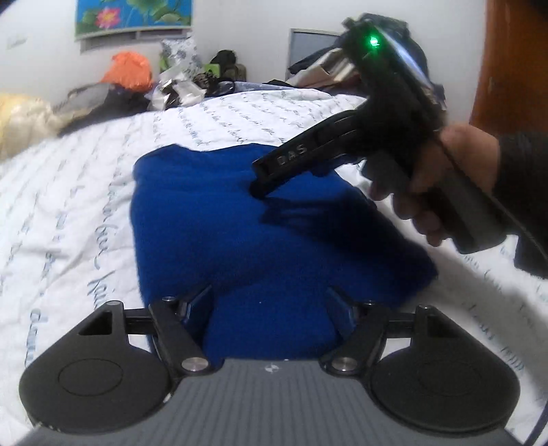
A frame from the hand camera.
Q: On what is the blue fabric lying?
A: The blue fabric is lying on a white sheet with a small printed pattern.
Q: Please tell me the depth of the surface at (287, 103) as seen from the camera.
A: Around 0.636 m.
Q: The folded blue garment at (240, 223) vs the white bed sheet at (69, 223): is the first one farther from the camera? Yes or no?
A: No.
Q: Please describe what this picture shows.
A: A dark blue piece of fabric lies on a white patterned sheet, with a person's hand holding a black device at the right, a black gripper in the foreground and assorted items in the background.
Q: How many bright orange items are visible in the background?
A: One orange item.
Q: Distance of the surface at (360, 326) from the lens?
A: Around 0.080 m.
Q: what is distance of the surface at (291, 253) to the camera
A: Around 0.157 m.
